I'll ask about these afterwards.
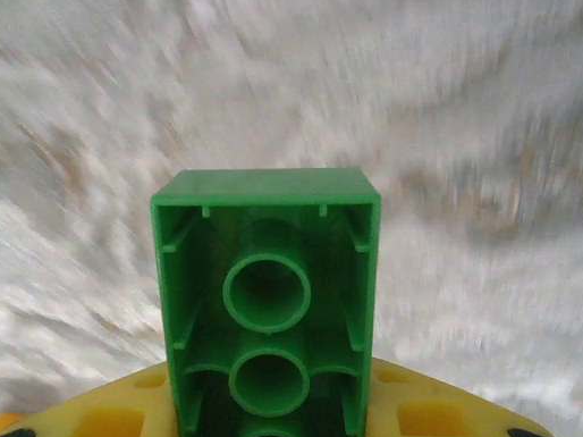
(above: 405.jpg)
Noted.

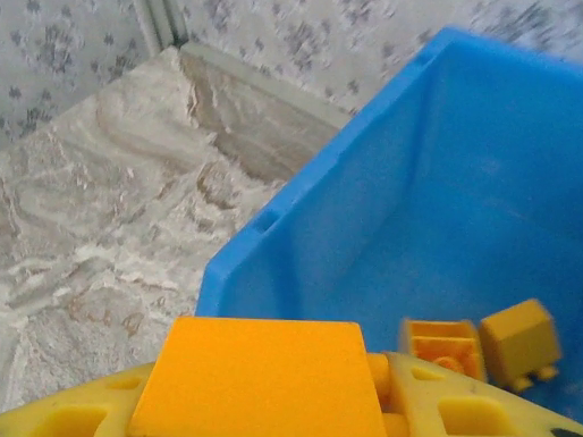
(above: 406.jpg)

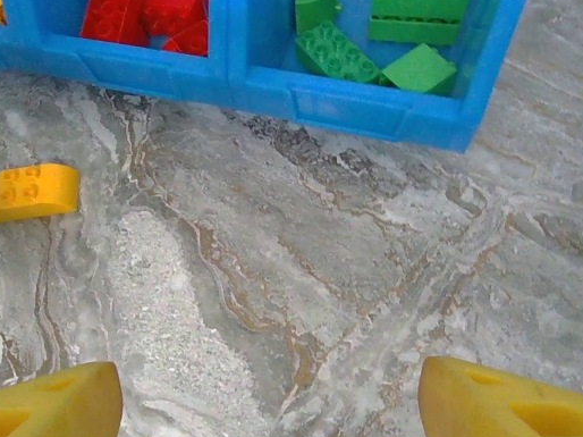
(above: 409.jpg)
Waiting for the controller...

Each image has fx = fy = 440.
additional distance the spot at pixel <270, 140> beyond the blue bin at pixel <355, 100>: 5.7cm
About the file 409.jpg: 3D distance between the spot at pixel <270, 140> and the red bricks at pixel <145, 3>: 14.8cm
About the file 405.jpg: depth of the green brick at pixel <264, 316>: 7.4cm
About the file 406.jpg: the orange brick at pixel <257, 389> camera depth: 7.1cm
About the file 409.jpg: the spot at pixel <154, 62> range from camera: 28.5cm
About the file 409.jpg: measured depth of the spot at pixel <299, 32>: 34.6cm
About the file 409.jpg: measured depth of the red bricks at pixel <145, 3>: 33.5cm
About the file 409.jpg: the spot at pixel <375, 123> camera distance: 27.7cm
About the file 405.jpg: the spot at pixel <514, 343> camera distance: 18.3cm
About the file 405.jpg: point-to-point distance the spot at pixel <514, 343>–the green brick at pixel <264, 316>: 14.8cm
